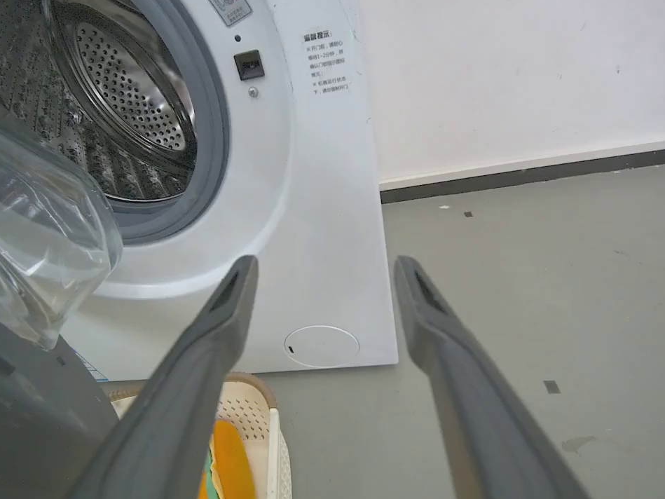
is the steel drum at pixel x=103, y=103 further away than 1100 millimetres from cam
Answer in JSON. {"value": false}
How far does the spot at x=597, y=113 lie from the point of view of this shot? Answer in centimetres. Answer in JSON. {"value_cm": 78.9}
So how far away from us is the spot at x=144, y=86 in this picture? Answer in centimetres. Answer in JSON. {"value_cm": 66.2}
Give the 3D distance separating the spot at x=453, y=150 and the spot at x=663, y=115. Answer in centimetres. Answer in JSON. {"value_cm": 48.0}
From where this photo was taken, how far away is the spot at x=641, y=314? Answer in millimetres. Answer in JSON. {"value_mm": 566}
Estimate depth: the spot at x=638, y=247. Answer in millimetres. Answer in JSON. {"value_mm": 675}
